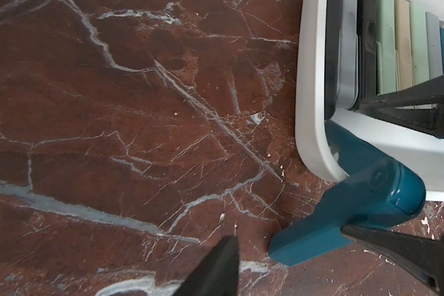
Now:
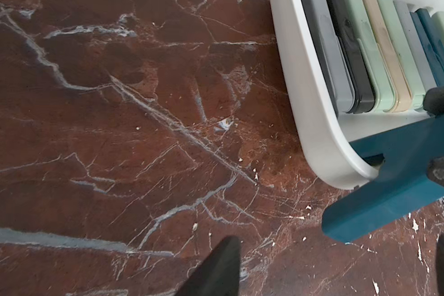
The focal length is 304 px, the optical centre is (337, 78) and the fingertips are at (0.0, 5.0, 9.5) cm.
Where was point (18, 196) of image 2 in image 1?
[63, 168]
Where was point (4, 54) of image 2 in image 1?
[61, 29]
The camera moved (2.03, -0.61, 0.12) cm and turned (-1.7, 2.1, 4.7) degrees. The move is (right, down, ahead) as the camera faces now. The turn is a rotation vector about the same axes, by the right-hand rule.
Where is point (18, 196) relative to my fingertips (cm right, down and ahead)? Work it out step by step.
Match in image 1: (63, 168)
Lens distortion: small
With the camera's turn undone = (63, 168) rotated by (1.7, -2.1, -4.7) degrees = (53, 184)
Disparity in x = 53 − 18 = 35 px
Pixels from centre = 53 − 337 = -284 px
Depth = (focal length × move right − pixels from centre × move ahead) / disparity = (304 × 2.03 − (-284) × 0.12) / 35 = (617.12 − (-34.08)) / 35 = 651.2 / 35 = 18.6 cm
Right of the camera ≈ -19.6 cm
Down from the camera ≈ 6.8 cm
From the fingertips = (right, down, depth) − fingertips = (-19.6, 6.8, 18.6) − (0.0, 5.0, 9.5) = (-19.6, 1.8, 9.1) cm
Between the fingers? no
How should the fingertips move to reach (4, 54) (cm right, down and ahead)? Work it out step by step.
Match in image 1: (61, 29)
Lens distortion: small
With the camera's turn undone = (61, 29) rotated by (1.7, -2.1, -4.7) degrees = (35, 42)
Disparity in x = 35 − 4 = 31 px
Pixels from centre = 35 − 337 = -302 px
Depth = (focal length × move right − pixels from centre × move ahead) / disparity = (304 × 2.03 − (-302) × 0.12) / 31 = (617.12 − (-36.24)) / 31 = 653.36 / 31 = 21.1 cm
Right of the camera = (x − centre x) × depth / focal length = (4 − 337) × 21.1 / 304 = -23.1 cm
Down from the camera = (y − centre y) × depth / focal length = (54 − 78) × 21.1 / 304 = -1.7 cm
From the fingertips = (right, down, depth) − fingertips = (-23.1, -1.7, 21.1) − (0.0, 5.0, 9.5) = (-23.1, -6.7, 11.6) cm
Between the fingers? no
